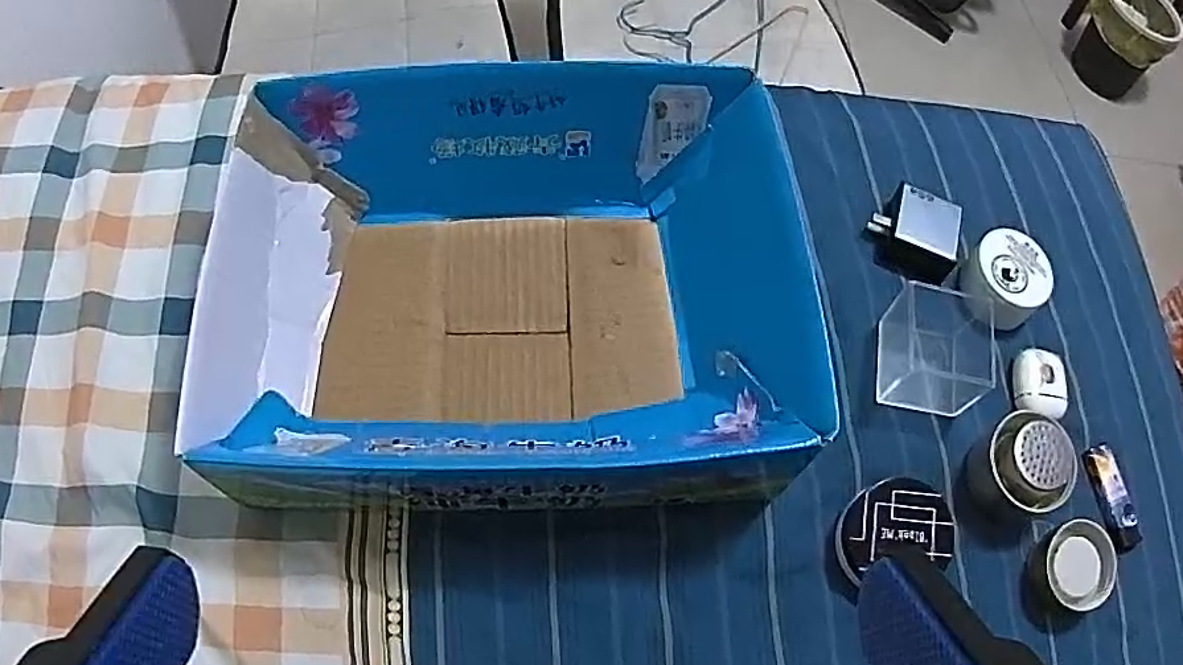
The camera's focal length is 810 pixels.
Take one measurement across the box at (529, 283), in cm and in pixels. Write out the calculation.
Real size ~ 34.8 cm
Edge pixels: (196, 288), (818, 280)
Size in the image = sqrt((818 - 196)**2 + (288 - 280)**2) = 622 px
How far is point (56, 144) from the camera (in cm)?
60.1
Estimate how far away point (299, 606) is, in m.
0.449
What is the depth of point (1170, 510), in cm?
46.2
